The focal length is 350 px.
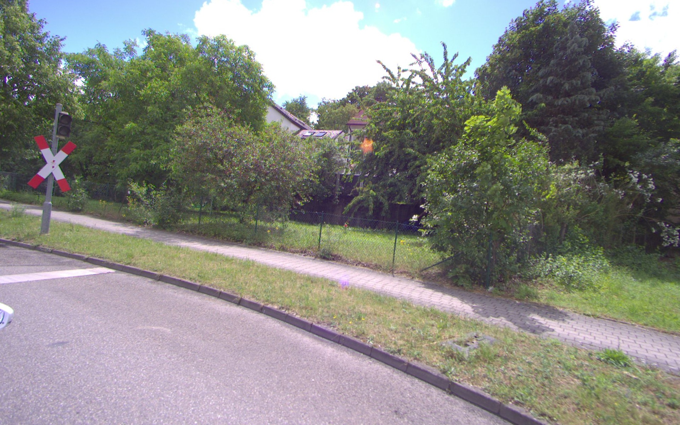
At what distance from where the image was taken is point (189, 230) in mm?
12263

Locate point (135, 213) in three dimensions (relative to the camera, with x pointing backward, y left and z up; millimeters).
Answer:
(-13204, 7793, 332)

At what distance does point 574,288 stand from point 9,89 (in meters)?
16.7

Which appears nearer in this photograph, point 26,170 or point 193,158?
point 193,158

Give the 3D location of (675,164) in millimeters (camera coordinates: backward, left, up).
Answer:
(-14005, -13370, 2233)

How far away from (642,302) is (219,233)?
1181 centimetres

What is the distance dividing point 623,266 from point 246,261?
43.7 ft

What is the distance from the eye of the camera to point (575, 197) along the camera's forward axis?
12.8 meters

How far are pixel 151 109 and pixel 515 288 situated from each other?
1723 cm

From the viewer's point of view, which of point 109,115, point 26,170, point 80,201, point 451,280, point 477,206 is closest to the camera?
point 477,206

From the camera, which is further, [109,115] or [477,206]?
[109,115]

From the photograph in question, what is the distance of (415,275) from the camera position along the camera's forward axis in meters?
8.76

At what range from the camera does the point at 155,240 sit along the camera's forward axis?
9510 millimetres

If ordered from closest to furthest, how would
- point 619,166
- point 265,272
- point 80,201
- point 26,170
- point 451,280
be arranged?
point 265,272, point 451,280, point 80,201, point 619,166, point 26,170

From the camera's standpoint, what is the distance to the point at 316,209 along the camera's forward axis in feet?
86.9

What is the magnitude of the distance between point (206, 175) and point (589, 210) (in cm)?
1370

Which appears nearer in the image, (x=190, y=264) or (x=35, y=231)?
(x=190, y=264)

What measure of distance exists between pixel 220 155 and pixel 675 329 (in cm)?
1228

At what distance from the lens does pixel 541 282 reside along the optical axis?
8900mm

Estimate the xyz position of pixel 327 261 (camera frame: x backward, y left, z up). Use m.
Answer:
(-9.62, 0.40, -1.06)

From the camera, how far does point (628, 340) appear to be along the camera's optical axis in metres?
5.41

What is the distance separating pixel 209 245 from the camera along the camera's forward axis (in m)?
10.2

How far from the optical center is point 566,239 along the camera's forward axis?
11682mm
